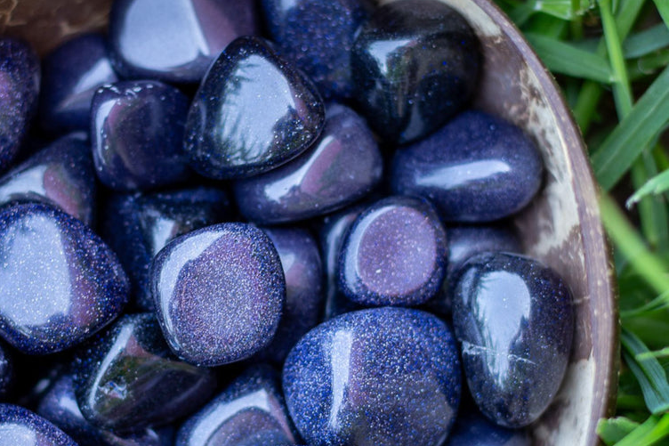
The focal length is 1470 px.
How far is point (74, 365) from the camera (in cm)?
22.7
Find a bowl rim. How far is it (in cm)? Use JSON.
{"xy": [601, 334], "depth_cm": 20.2}
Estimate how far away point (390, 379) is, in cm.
21.3
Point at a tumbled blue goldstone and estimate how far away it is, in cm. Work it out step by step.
Position in the image: (374, 386)
Endpoints: (285, 390), (460, 385)
Apparent span = √((460 − 285)² + (390 − 385)²) = 175 px
Real span ≈ 2.6 cm
Depth = focal length × real span ÷ apparent span = 1470 × 2.6 ÷ 175 = 21.8 cm
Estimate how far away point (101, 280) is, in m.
0.22
